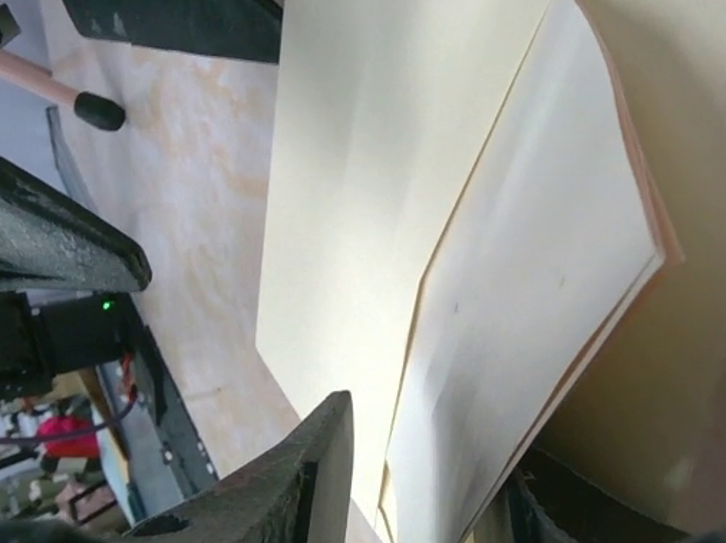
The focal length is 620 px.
[INFO] the whiter sheet seen at x=538, y=198 left/right from fingers: right: 2.4 centimetres
[INFO] jaw tips to the whiter sheet seen at x=538, y=198 forward along the gripper's pointing direction: 0.6 centimetres
